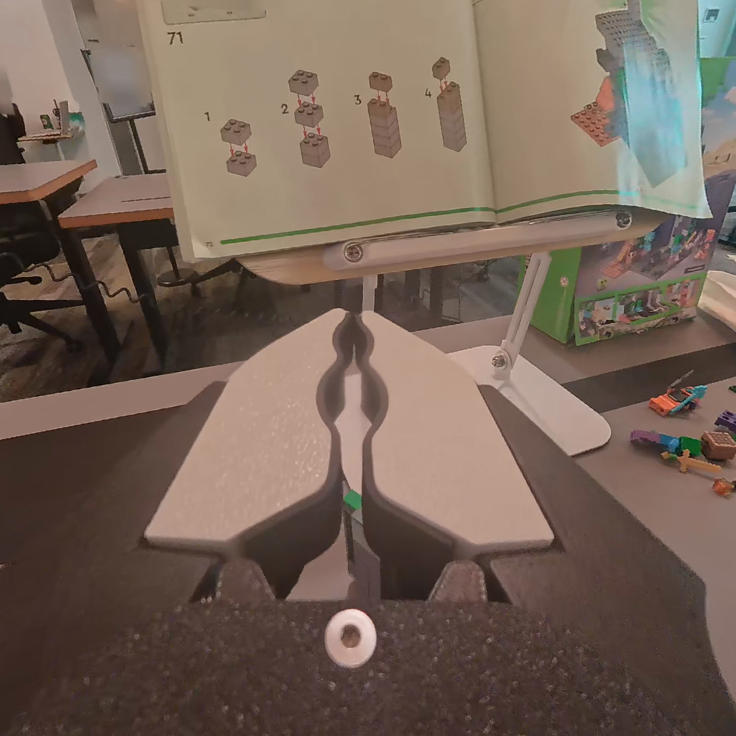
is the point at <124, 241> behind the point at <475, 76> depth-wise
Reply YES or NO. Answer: YES
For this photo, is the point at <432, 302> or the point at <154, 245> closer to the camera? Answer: point at <154, 245>
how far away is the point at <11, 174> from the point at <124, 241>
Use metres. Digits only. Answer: 0.56
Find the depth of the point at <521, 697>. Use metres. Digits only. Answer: 0.05
